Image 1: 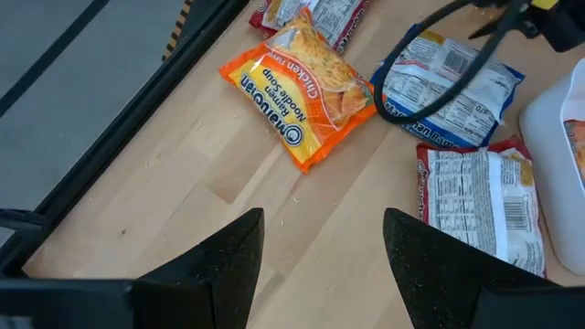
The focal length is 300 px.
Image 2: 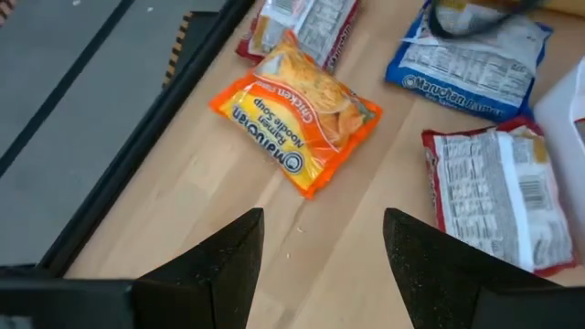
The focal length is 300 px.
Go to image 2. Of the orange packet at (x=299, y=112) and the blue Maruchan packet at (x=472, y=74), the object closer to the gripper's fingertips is the orange packet.
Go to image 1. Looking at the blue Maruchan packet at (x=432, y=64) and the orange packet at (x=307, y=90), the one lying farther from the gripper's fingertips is the blue Maruchan packet.
